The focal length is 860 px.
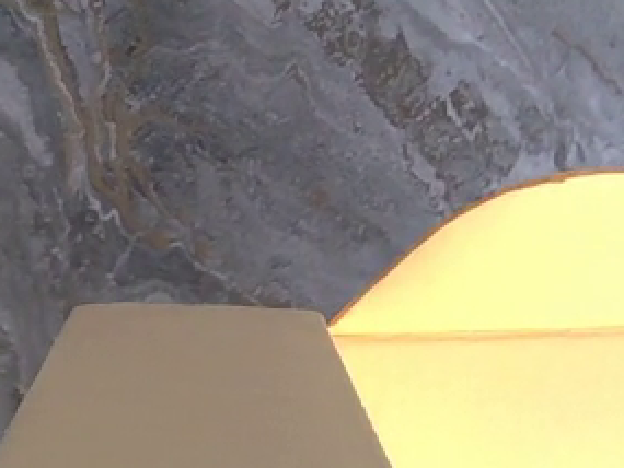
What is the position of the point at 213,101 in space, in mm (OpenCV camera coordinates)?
(-29, -38, 245)

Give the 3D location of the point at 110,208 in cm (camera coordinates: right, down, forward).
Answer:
(-5.4, -0.7, 22.4)

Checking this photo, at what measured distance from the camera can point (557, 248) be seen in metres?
0.14

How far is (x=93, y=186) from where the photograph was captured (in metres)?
0.22

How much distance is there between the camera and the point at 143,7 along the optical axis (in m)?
0.23

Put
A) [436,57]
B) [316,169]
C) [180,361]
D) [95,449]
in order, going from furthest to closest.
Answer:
[436,57] → [316,169] → [180,361] → [95,449]

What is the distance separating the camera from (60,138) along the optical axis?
0.21m

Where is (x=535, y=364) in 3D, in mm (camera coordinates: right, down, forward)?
(38, 22, 154)

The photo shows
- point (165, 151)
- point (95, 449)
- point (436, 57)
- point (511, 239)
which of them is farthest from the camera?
point (436, 57)

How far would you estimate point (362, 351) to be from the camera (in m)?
0.15

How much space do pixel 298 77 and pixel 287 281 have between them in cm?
6.3

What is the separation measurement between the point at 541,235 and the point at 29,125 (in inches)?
5.00

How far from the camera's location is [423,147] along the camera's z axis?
12.37 inches

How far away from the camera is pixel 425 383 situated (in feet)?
0.50

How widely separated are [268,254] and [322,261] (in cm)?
2.4

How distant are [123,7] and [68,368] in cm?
14.6

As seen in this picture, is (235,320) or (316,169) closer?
(235,320)

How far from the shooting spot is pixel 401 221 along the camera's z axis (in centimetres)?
30.9

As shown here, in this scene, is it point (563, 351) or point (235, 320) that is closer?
point (235, 320)

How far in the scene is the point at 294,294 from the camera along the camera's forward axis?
27.5 cm

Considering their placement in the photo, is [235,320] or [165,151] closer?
[235,320]

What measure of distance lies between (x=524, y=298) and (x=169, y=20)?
13.2 centimetres

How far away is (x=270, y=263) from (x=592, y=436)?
125 mm
